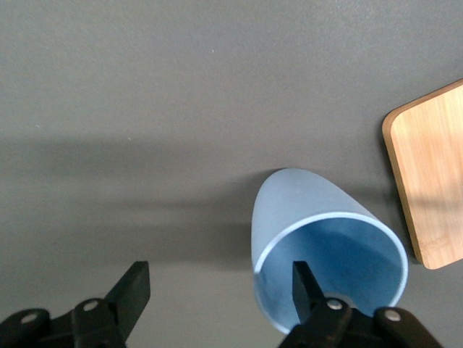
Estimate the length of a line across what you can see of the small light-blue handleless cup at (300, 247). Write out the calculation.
Physical span ≈ 7.0 cm
Edge pixels: (251, 258), (390, 229)
Span in the image = √((390 - 251)² + (258 - 229)²) = 142 px
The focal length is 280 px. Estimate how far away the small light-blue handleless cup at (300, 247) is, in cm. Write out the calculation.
Depth = focal length · physical span / span in the image = 280 · 7.0 / 142 = 13.8 cm
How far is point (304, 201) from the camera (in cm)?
15.4
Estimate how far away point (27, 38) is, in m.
0.186
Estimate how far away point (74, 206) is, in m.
0.225
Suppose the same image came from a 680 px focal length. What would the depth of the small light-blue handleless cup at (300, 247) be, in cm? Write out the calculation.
Depth = focal length · physical span / span in the image = 680 · 7.0 / 142 = 33.5 cm
